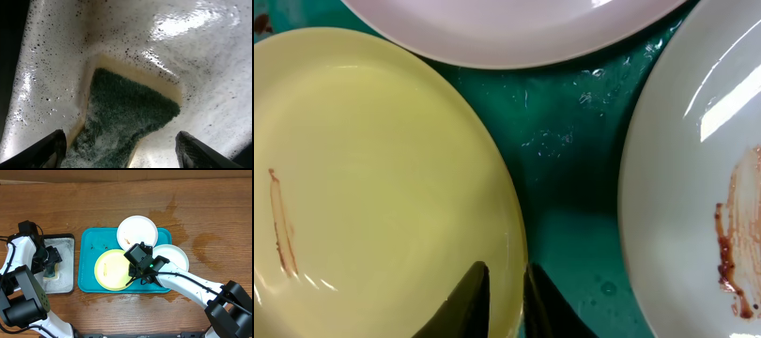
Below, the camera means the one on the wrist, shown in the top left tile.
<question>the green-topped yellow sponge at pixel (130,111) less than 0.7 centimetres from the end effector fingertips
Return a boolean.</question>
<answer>False</answer>
